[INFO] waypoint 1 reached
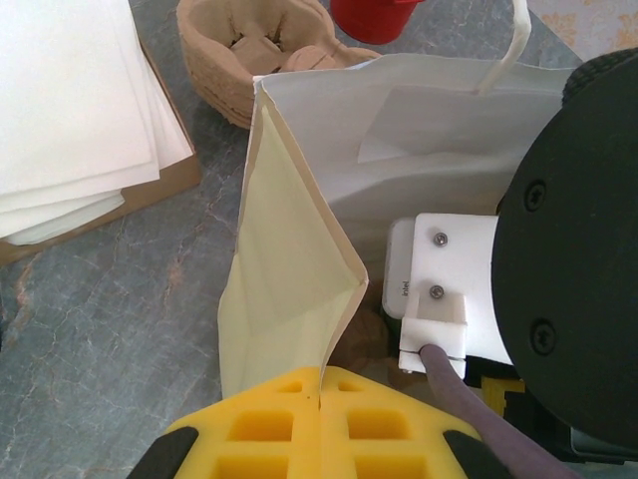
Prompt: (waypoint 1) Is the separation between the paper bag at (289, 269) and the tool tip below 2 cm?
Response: No

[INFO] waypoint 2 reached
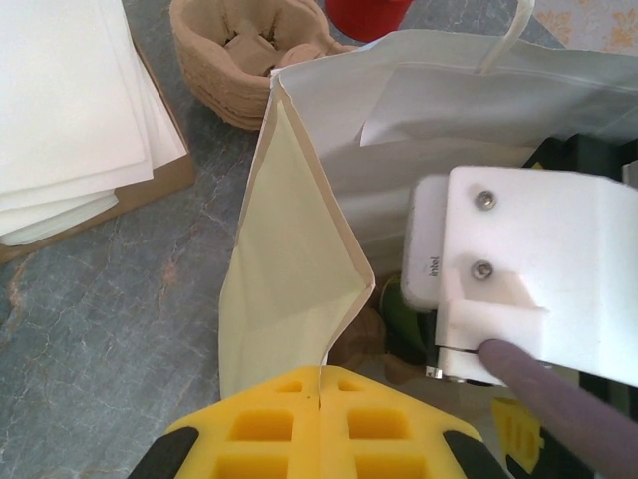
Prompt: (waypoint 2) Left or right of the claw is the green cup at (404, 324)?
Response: right

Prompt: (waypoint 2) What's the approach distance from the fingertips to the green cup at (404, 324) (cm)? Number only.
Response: 16.2

